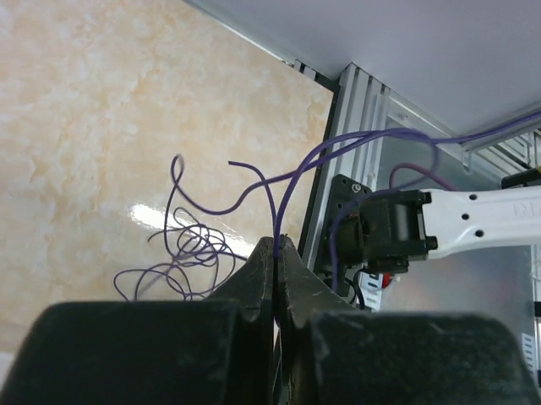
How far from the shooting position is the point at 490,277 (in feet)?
1.956

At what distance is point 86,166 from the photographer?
346 millimetres

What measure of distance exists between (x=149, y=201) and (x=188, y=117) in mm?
118

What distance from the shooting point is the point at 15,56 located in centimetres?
34.0

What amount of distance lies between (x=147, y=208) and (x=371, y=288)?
0.322m

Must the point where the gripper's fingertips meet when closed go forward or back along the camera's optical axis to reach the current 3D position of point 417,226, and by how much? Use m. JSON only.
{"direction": "forward", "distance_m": 0.180}

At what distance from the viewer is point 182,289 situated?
1.182 ft

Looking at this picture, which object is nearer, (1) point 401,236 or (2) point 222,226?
(1) point 401,236

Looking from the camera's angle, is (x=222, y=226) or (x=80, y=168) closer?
(x=80, y=168)

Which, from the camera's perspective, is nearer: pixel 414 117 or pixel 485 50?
pixel 485 50

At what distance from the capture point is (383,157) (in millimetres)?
551

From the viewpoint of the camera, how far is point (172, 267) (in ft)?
1.185

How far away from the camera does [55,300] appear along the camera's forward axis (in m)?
0.307

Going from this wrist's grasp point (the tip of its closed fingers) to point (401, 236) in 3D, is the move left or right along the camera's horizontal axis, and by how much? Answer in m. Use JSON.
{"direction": "right", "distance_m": 0.125}

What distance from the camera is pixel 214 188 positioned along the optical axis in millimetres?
405

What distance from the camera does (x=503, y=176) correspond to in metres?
0.698

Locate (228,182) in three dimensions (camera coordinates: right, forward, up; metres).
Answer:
(-0.058, 0.416, 0.026)

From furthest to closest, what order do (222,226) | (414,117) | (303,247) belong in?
(414,117) → (303,247) → (222,226)

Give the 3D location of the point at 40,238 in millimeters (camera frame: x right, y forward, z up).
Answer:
(-224, 313, -34)

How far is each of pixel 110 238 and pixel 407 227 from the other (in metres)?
0.304

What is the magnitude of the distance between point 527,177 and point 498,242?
435 mm

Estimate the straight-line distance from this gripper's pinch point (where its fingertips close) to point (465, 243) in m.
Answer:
0.241

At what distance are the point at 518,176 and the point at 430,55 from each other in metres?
0.327

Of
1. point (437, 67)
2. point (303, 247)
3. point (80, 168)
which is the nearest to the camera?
point (80, 168)

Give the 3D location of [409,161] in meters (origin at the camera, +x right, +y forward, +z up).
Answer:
(0.237, 0.580, 0.073)

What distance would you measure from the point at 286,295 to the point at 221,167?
0.348m

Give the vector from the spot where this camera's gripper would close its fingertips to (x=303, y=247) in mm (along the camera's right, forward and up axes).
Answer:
(38, 301, -42)
